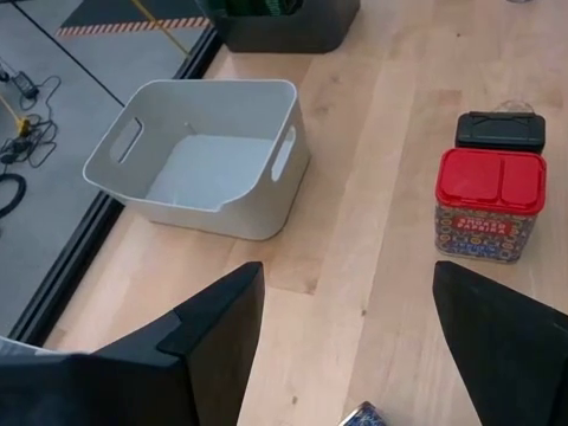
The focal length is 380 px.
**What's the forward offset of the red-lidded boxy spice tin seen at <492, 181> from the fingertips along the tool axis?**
144 mm

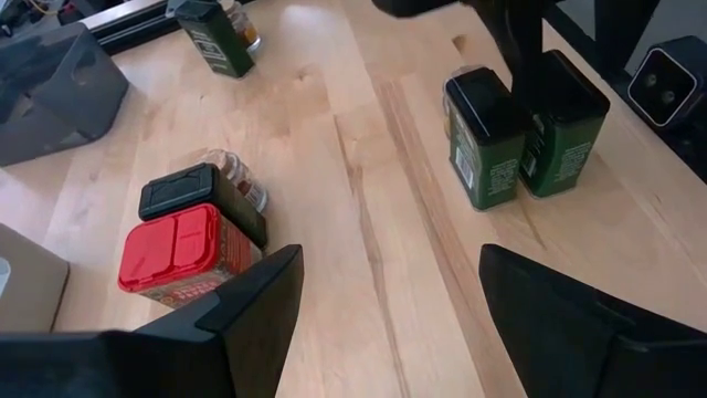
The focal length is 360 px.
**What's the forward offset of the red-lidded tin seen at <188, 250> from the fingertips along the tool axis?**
92 mm

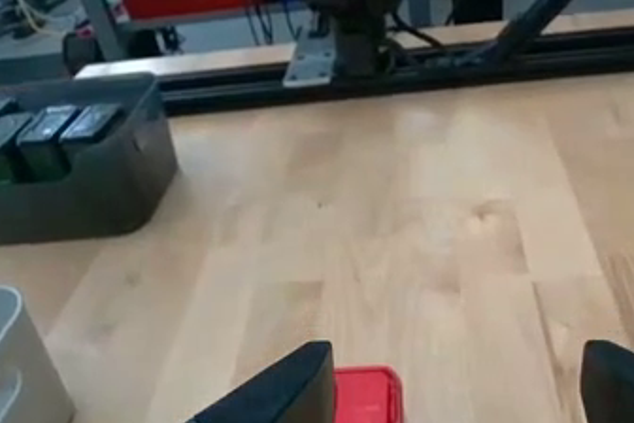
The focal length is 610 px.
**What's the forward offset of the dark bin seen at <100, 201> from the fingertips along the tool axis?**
364 mm

